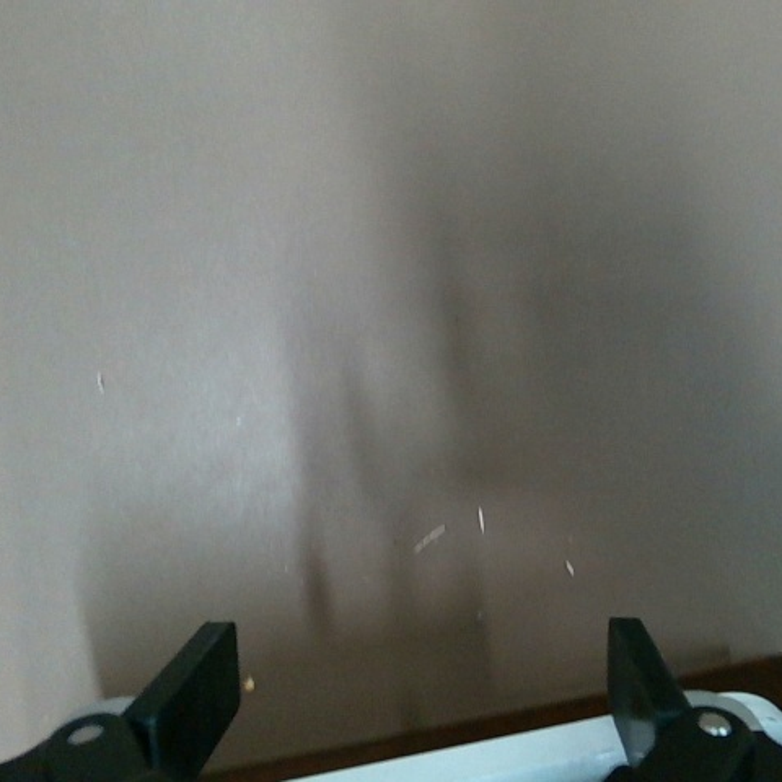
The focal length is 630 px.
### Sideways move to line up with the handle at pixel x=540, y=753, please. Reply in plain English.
From here, 0.03 meters right.

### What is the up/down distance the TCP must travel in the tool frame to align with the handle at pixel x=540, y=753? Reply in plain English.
Move 0.05 meters down.

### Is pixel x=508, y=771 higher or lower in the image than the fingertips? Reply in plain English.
Pixel x=508, y=771 is lower in the image.

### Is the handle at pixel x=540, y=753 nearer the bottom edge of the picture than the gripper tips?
Yes.

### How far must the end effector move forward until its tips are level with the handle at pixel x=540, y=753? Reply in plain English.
0.02 meters in the pointing direction.

